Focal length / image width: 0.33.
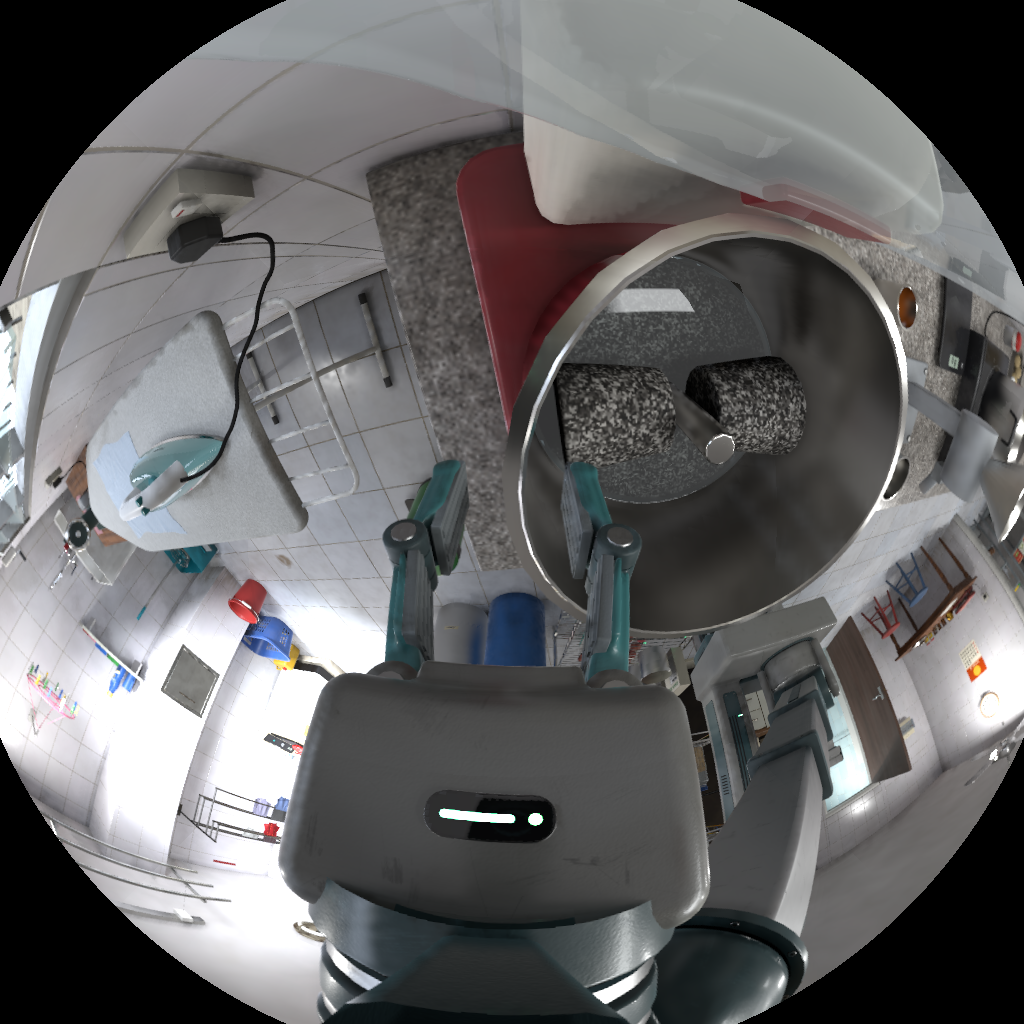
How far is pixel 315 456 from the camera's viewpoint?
1.39 metres

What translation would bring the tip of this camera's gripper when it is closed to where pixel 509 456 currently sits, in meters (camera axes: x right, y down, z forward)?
(-0.002, -0.019, 0.002)

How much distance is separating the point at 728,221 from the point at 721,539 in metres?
0.27

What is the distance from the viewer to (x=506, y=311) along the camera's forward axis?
24.7 cm

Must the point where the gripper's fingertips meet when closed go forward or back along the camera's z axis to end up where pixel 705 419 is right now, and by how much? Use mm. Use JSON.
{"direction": "forward", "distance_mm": 57}

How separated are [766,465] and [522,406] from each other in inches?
11.19

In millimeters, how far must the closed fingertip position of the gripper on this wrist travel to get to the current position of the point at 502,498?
325

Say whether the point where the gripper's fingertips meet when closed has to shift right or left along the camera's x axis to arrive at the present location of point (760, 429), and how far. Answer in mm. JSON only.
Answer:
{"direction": "right", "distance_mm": 187}

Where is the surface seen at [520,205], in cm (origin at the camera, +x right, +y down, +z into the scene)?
(0.7, -24.1, 18.8)

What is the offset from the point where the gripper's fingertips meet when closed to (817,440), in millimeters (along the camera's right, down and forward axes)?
(257, -57, 61)

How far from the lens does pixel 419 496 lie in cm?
135.2

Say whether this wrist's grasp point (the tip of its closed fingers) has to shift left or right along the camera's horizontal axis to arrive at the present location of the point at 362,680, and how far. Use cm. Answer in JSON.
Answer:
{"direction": "left", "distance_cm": 2.8}

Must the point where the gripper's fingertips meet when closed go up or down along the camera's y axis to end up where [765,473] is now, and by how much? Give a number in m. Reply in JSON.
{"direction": "up", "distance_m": 0.034}

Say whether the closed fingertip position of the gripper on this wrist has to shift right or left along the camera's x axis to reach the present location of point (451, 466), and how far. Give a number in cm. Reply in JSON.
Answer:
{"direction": "left", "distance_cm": 2.5}

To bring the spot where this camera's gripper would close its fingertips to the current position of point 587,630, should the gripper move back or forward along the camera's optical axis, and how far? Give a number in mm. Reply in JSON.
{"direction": "back", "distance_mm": 44}

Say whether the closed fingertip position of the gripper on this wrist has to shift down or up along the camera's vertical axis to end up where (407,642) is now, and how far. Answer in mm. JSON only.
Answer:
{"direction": "down", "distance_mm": 36}

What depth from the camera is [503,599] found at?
188.7 cm

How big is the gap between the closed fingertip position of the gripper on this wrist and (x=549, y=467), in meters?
0.17

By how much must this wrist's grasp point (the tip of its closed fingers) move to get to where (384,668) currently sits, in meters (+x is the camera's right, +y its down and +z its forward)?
(-0.029, 0.039, -0.070)

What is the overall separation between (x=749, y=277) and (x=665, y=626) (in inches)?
10.75
